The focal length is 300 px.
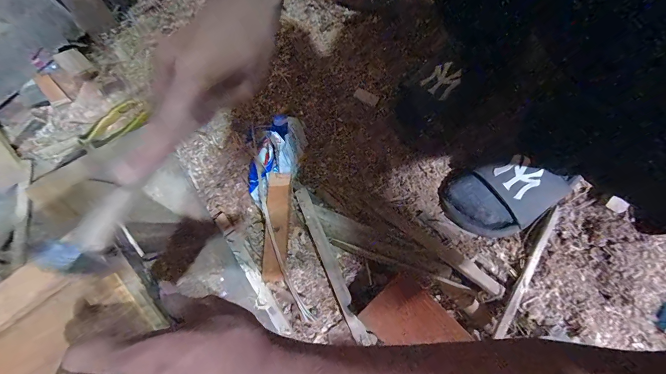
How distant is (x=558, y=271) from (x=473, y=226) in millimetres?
127

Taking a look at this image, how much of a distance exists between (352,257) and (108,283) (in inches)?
11.43

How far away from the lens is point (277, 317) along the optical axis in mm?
413

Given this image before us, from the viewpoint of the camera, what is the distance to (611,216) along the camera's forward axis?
0.44m

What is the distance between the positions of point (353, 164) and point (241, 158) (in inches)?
6.97

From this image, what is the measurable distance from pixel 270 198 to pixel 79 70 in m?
0.41

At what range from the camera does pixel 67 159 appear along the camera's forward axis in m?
0.47

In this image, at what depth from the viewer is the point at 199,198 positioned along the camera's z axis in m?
0.45

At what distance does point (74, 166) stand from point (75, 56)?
0.21m

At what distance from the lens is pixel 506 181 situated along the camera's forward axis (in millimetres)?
419

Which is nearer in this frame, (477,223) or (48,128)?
(477,223)

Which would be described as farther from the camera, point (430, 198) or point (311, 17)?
point (311, 17)

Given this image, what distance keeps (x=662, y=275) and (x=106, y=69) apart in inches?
36.44

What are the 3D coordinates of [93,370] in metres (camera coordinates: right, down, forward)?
(-0.153, 0.118, 0.191)

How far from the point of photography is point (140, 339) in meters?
0.20

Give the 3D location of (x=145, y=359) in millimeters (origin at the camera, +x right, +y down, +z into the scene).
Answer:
(-121, 111, 192)

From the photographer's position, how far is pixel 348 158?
468 mm

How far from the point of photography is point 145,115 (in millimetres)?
479

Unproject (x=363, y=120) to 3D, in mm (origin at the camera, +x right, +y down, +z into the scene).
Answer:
(50, -108, 483)

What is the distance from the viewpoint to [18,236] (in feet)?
1.46

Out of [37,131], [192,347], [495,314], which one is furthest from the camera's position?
[37,131]

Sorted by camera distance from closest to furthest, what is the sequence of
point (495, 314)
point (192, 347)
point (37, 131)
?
1. point (192, 347)
2. point (495, 314)
3. point (37, 131)
